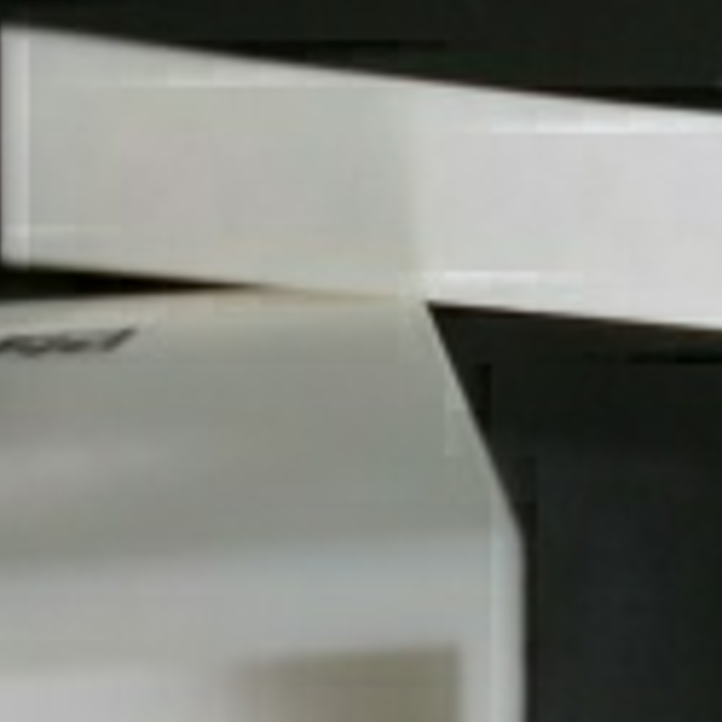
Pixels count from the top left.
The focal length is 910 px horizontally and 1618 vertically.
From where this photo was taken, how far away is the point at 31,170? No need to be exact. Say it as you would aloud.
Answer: one hundred forty-eight millimetres
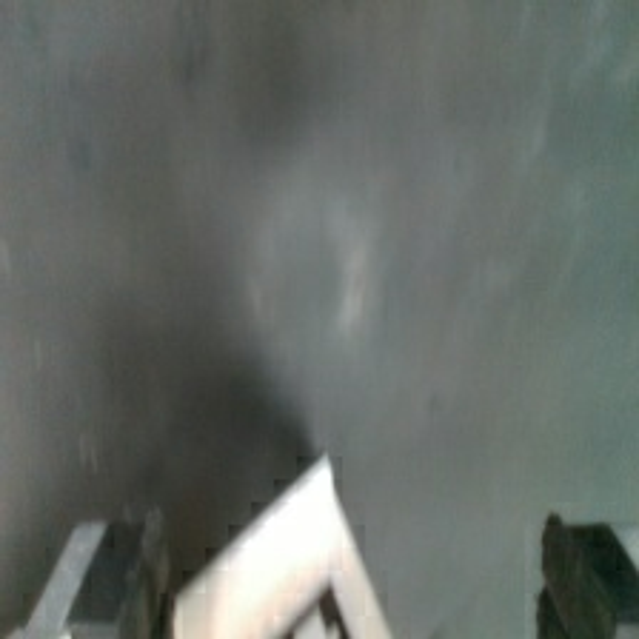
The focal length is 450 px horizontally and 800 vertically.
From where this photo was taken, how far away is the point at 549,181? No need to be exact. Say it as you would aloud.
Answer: one hundred forty-eight millimetres
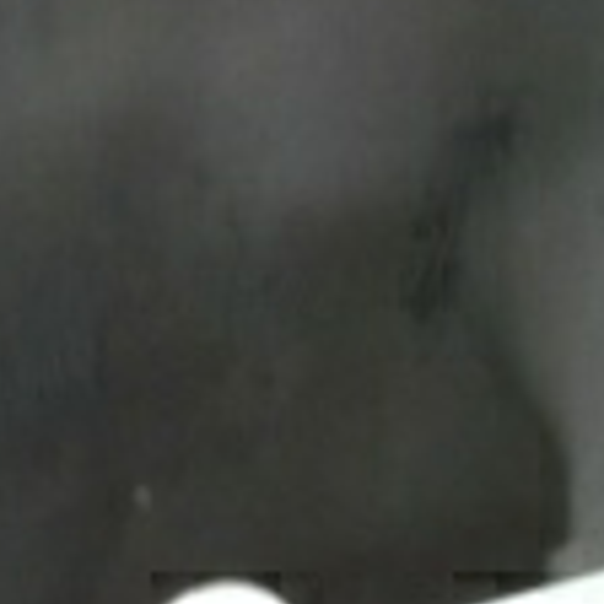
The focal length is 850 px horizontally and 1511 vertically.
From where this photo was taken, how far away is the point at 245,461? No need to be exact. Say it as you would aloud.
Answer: one hundred twelve millimetres
